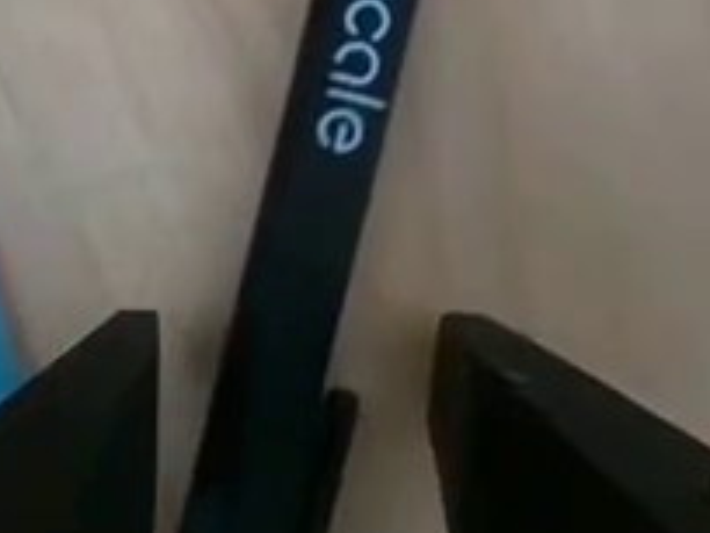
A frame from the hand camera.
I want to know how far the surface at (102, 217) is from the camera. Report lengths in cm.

Around 11.2 cm.

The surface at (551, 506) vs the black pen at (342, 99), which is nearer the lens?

The surface at (551, 506).

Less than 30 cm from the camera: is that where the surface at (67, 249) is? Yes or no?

Yes.

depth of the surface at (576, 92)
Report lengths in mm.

Around 112 mm.

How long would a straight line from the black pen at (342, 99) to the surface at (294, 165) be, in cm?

Around 0.8 cm.

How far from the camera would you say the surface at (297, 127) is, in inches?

Around 4.2 in.

